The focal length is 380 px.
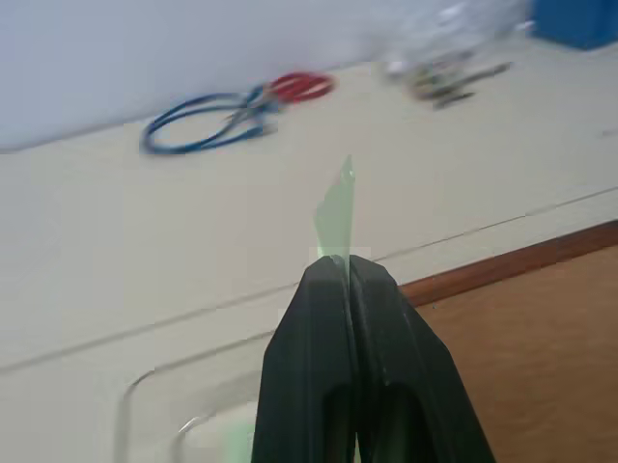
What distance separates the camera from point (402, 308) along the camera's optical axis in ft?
0.235

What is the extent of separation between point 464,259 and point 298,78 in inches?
15.62

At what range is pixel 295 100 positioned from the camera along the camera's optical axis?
529 mm

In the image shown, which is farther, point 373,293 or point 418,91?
point 418,91

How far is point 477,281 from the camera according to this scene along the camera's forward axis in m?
0.246

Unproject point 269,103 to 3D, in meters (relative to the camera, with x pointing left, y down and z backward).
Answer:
(0.054, -0.180, -0.521)

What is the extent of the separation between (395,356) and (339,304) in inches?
0.59

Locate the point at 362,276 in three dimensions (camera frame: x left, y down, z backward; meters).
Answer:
(-0.011, 0.009, -0.079)

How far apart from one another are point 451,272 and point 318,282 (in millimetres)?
199

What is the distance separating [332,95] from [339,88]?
0.026 meters

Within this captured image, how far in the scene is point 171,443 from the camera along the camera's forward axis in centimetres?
20.3

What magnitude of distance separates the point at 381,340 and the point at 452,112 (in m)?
0.434

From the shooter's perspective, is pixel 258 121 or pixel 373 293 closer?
pixel 373 293

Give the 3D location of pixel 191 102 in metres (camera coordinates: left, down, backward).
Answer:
(0.168, -0.188, -0.540)

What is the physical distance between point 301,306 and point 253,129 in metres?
0.432

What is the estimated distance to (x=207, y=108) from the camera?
21.18 inches

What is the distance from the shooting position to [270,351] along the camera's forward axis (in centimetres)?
6.7

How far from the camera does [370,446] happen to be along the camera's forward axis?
6.4 centimetres

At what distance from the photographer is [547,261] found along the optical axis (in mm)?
249

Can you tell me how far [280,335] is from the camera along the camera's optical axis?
7.0 centimetres

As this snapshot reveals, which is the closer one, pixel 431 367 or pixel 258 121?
pixel 431 367
